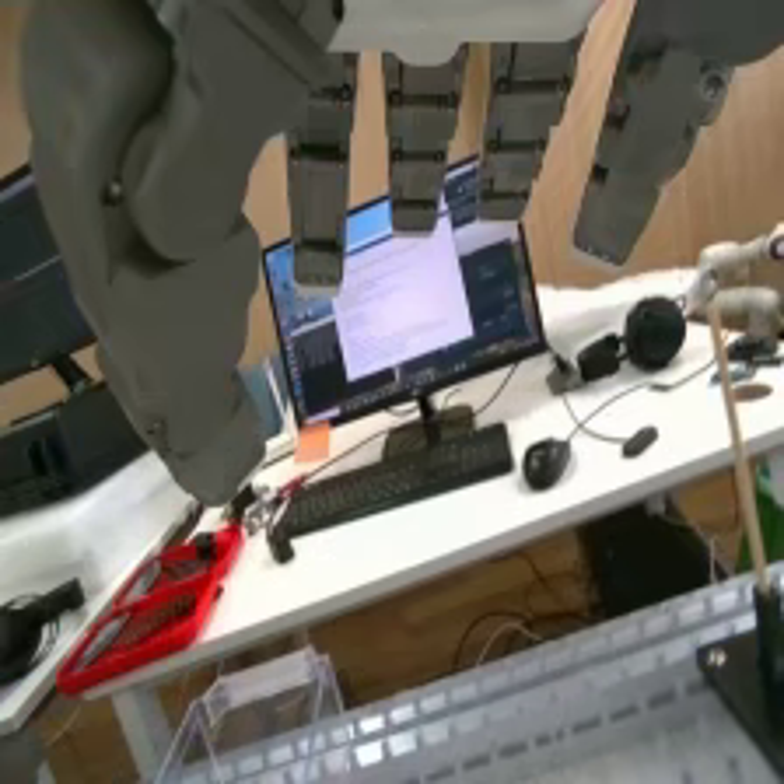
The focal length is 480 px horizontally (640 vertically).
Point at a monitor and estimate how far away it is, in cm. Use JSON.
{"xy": [411, 316], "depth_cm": 99.5}
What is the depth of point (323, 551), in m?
0.775
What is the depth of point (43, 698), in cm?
73.8
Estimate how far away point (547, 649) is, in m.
0.366
